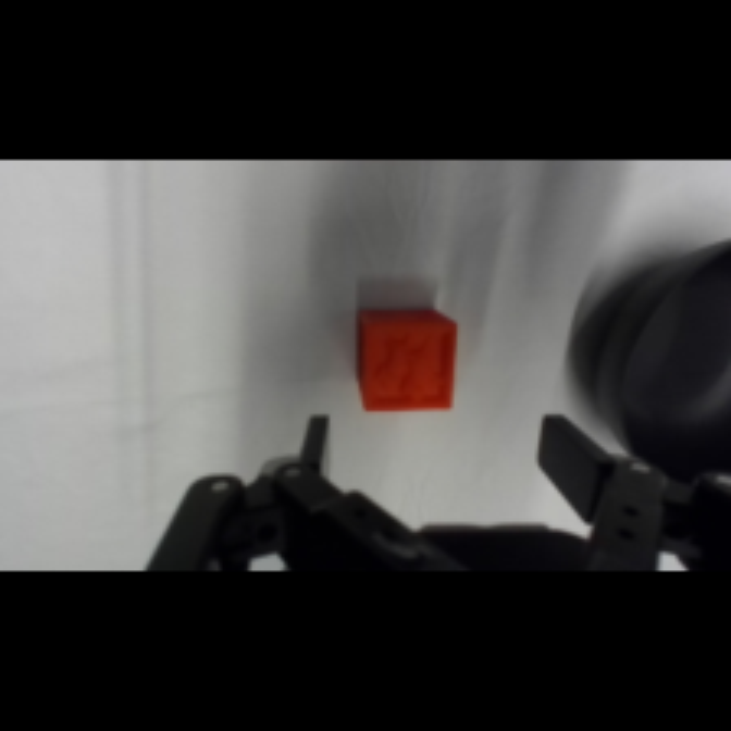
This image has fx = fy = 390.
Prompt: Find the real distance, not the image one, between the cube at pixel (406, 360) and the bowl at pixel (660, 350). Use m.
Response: around 0.203m

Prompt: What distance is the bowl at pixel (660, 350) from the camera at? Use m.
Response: around 0.291m

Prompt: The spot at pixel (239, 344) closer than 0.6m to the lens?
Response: yes

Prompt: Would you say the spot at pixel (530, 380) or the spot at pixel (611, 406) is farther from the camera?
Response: the spot at pixel (530, 380)

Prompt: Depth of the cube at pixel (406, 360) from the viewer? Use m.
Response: around 0.230m

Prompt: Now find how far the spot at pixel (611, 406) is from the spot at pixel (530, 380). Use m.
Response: around 0.059m

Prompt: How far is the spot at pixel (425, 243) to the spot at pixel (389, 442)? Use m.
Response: around 0.147m

